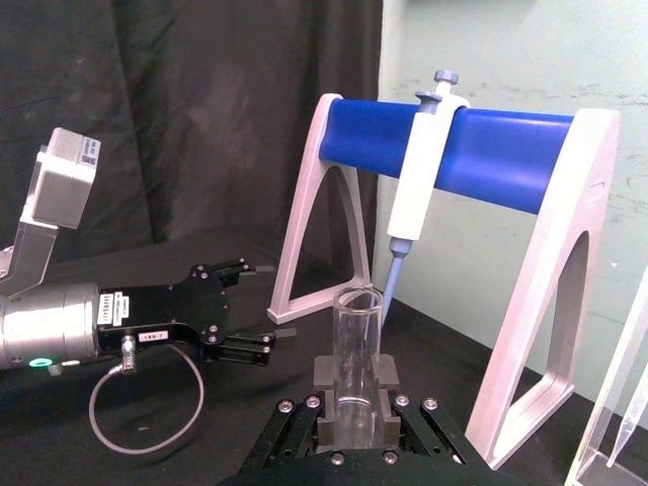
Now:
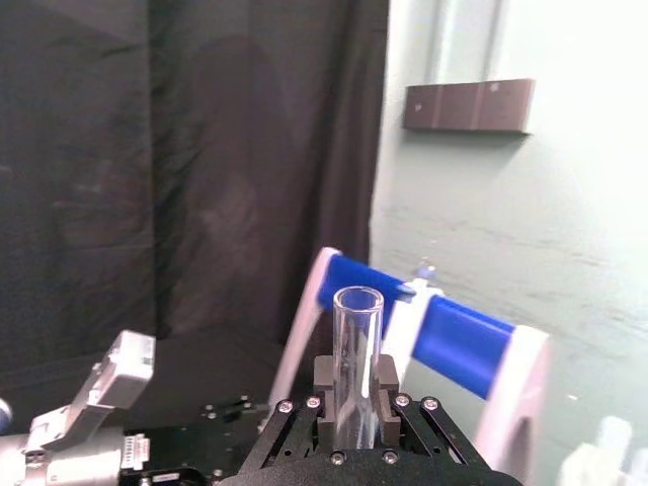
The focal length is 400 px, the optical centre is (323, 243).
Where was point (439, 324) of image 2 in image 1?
[471, 139]
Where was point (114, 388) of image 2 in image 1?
[47, 192]
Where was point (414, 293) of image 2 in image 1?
[439, 98]
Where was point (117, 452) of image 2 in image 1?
[88, 305]
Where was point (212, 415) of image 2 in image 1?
[204, 275]
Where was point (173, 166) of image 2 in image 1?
[143, 37]
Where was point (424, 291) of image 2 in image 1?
[449, 99]
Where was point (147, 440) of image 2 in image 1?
[126, 298]
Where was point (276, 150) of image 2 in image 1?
[263, 18]
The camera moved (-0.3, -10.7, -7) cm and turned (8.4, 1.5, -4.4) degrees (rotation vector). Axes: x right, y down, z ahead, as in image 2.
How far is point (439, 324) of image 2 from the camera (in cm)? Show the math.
In image 1: (471, 139)
Lens distortion: small
Without the rotation = (471, 139) rotated by (-8.4, -1.5, 4.4) degrees = (461, 211)
Parallax in y = 211 − 324 = -113 px
Pixels from centre = 211 − 243 = -32 px
Depth = (focal length × move down − pixels from centre × move ahead) ÷ parallax = (400 × (-10.7) − (-32) × (-7)) ÷ (-113) = (-4280 − 224) ÷ (-113) = -4504 ÷ (-113) = 39.9 cm
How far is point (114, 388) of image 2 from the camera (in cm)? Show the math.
In image 1: (47, 192)
Lens distortion: small
Without the rotation = (47, 192) rotated by (-8.4, -1.5, 4.4) degrees = (37, 229)
Parallax in y = 229 − 388 = -159 px
Pixels from centre = 229 − 243 = -14 px
Depth = (focal length × move down − pixels from centre × move ahead) ÷ parallax = (400 × (-10.7) − (-14) × (-7)) ÷ (-159) = (-4280 − 98) ÷ (-159) = -4378 ÷ (-159) = 27.5 cm
